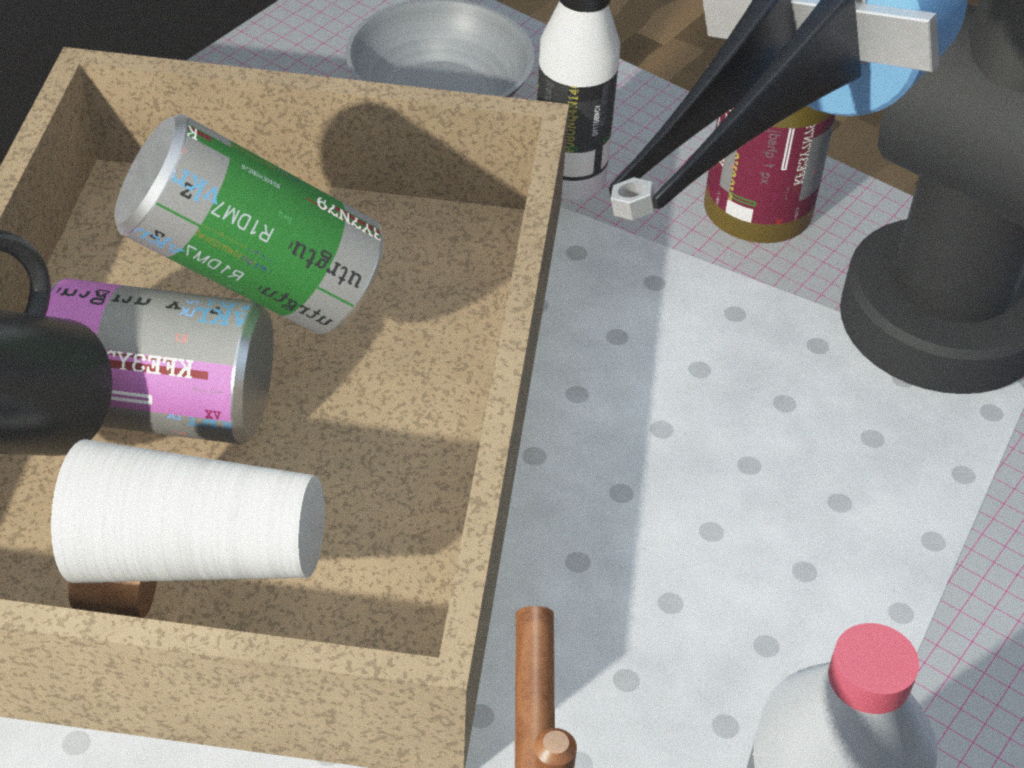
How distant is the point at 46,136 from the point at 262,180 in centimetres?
18.9

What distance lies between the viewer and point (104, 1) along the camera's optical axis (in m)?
1.135

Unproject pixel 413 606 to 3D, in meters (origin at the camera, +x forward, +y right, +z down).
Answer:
(0.814, -0.048, 0.108)

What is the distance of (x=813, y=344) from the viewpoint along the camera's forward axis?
3.118 feet

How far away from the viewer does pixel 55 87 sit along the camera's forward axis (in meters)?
0.962

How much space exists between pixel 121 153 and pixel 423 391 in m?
0.265

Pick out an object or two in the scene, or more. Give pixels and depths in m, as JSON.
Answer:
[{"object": "nut", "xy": [632, 198], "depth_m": 0.529}, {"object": "can", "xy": [249, 225], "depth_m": 0.810}]

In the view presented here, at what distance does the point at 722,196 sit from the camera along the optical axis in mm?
999

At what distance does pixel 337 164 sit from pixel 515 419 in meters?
0.264

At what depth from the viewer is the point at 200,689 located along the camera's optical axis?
72.6 centimetres

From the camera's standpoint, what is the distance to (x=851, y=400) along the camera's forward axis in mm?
922

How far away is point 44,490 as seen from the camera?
85.3 cm

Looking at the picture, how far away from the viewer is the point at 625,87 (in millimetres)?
1107

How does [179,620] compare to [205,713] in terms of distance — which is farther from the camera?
[179,620]

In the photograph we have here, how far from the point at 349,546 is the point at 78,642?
16.5cm

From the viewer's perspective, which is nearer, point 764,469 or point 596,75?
point 764,469

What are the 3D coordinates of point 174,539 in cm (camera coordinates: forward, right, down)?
(73.2, -14.7, 6.8)

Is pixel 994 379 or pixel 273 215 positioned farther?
pixel 994 379
